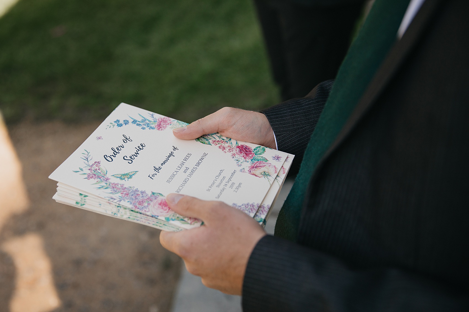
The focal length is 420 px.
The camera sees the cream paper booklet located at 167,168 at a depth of 44.3 centimeters.
